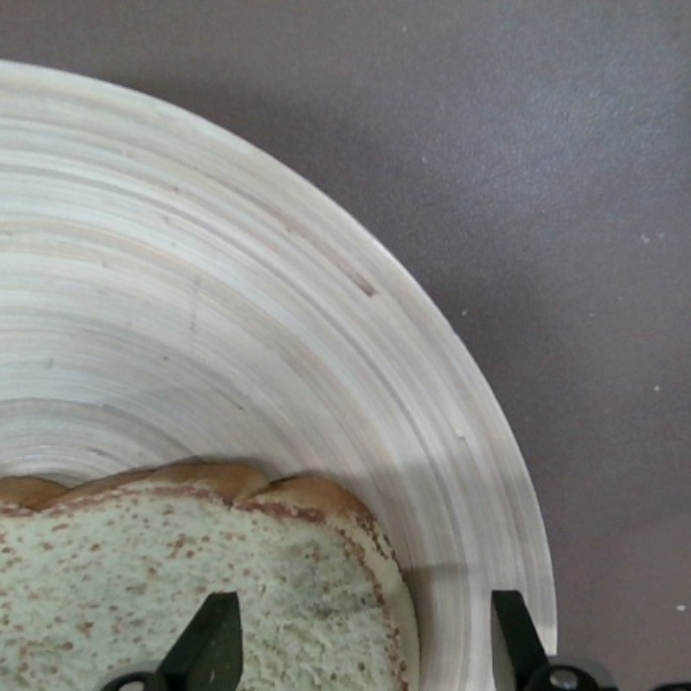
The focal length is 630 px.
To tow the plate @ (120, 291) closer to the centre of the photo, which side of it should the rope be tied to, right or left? Right
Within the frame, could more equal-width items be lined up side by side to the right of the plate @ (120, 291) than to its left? Yes
